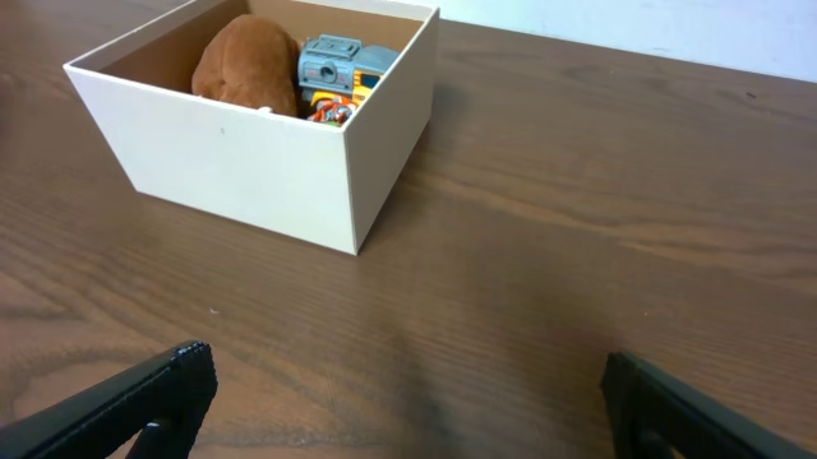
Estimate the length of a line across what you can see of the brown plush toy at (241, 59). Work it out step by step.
Physical size ≈ 7.0 cm
Edge pixels: (205, 51), (296, 71)
Apparent size = sqrt((296 - 205)^2 + (71 - 51)^2) = 93 px
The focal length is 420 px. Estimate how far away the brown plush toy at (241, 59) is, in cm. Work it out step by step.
Distance from the camera = focal length * physical size / apparent size = 420 * 7.0 / 93 = 31.6 cm
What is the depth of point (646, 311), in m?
0.26
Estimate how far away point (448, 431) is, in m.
0.21
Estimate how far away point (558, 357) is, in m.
0.24
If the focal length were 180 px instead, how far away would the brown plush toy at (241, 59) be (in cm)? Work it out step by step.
Distance from the camera = focal length * physical size / apparent size = 180 * 7.0 / 93 = 13.5 cm
